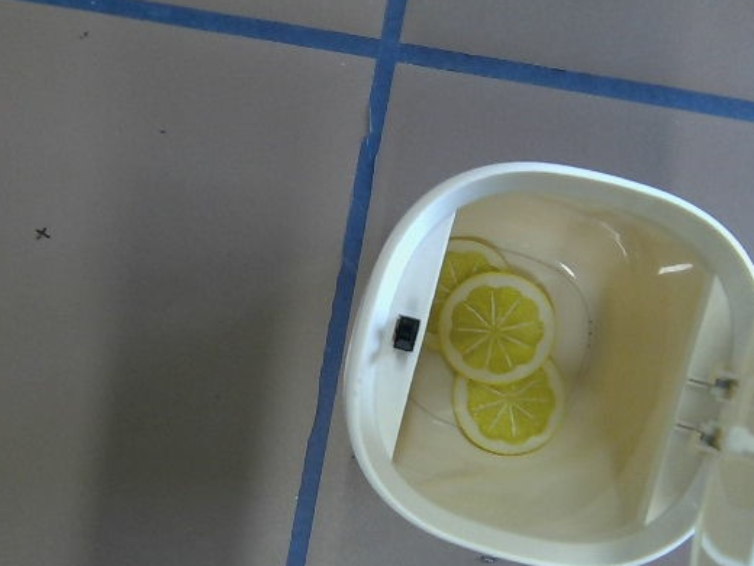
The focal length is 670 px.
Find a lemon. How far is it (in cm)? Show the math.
Position in the image: (508, 420)
Edges: (456, 420), (561, 403)
Size in the image = sqrt((561 - 456)^2 + (420 - 403)^2) = 106 px
Physical size: about 5.7 cm
Distance = focal length * physical size / size in the image = 670 * 5.7 / 106 = 36.0 cm
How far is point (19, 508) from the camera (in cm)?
37.7
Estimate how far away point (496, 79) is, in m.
0.350
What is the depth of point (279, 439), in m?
0.369
